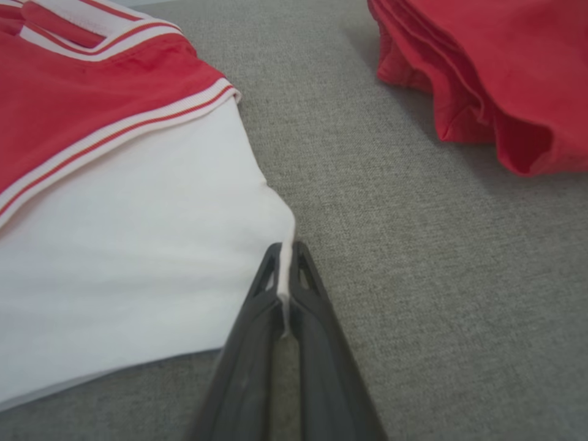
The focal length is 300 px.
The image puts the surface at (377, 285) at a depth of 10 cm.
The camera's distance to the surface at (293, 78) is greater than its distance to the surface at (555, 210) by 6 cm.
The estimated depth of the surface at (391, 75) from the camera is 16 cm.
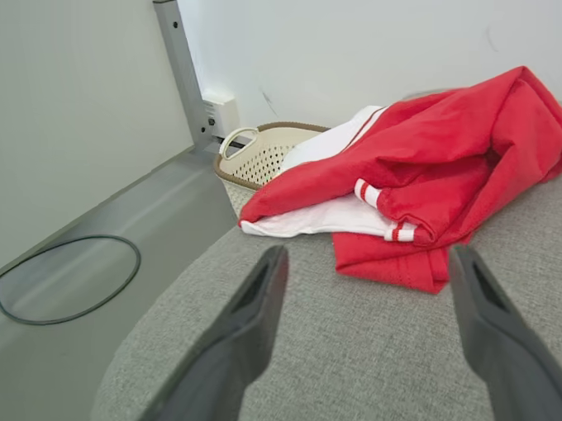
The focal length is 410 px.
The image puts the surface at (270, 203) at a depth of 28 cm.
The camera's distance to the surface at (54, 73) is greater than its distance to the surface at (204, 419) by 60 cm.
The estimated depth of the surface at (309, 245) from the camera is 25 cm.
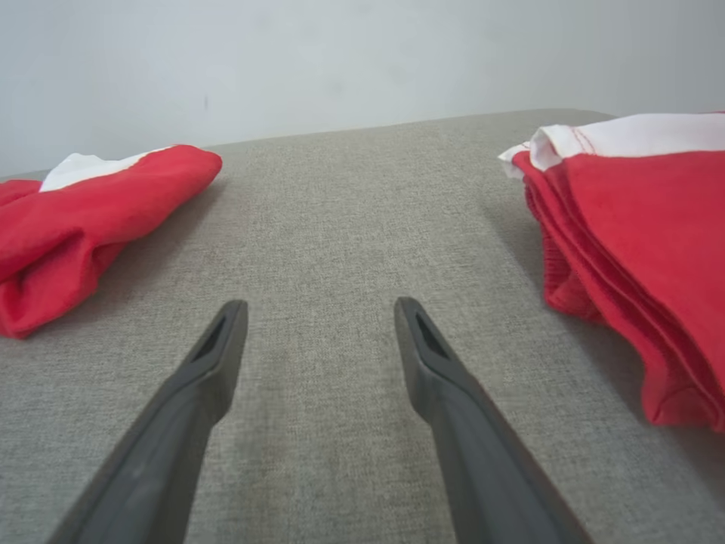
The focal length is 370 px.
The image puts the surface at (115, 298) at a depth of 18 cm.
The estimated depth of the surface at (41, 256) from the camera is 16 cm.
